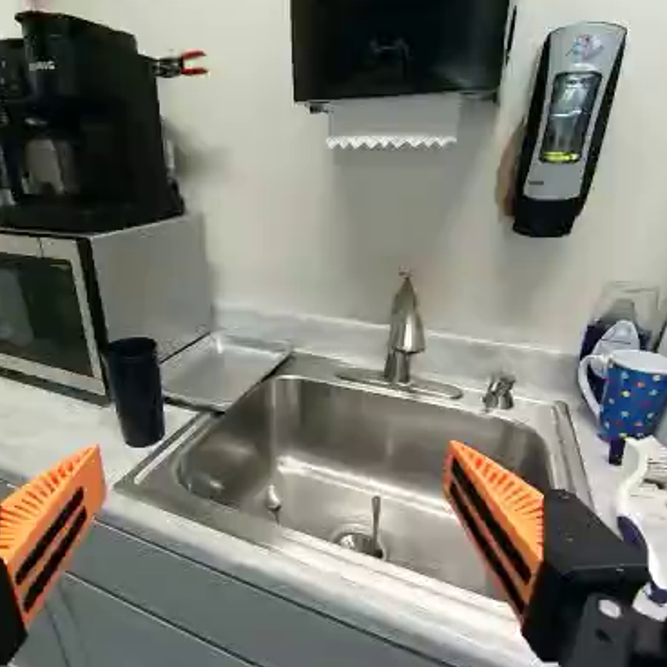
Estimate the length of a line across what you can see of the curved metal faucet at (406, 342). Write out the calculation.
Actual size ≈ 17.9 cm
Opposite edges: (401, 382), (413, 289)
Apparent size = √((413 − 401)² + (382 − 289)²) = 94 px
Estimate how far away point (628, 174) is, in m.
0.65
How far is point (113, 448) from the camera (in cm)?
67.7
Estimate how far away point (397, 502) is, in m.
0.82
